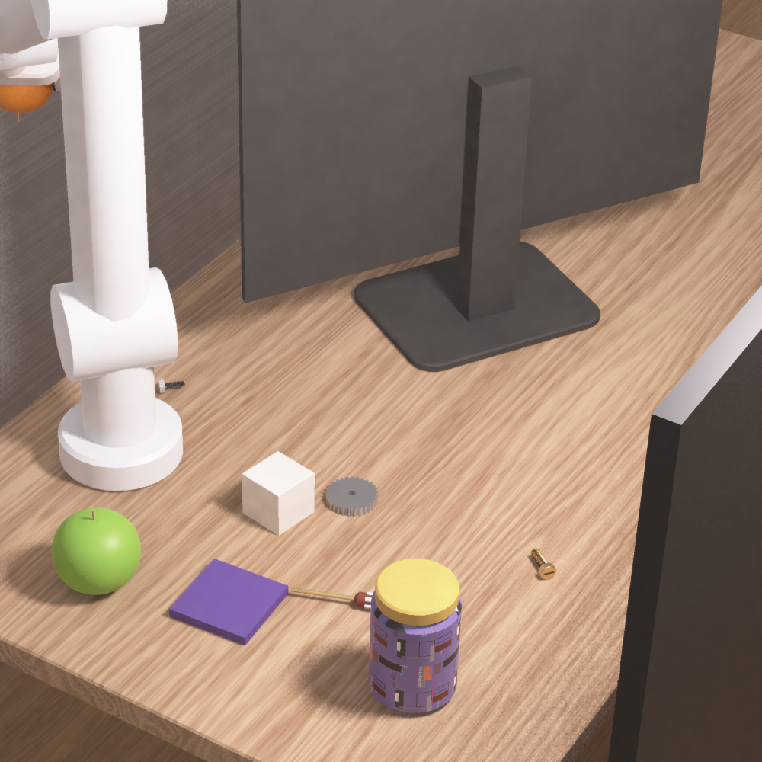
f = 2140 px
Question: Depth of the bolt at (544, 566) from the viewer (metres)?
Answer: 1.89 meters

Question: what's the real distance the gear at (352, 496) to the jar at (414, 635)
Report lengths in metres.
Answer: 0.29 meters

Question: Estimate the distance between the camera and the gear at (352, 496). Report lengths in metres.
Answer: 1.97 meters

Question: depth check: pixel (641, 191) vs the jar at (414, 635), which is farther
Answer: Pixel (641, 191)

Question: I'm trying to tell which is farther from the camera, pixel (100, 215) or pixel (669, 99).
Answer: Pixel (669, 99)

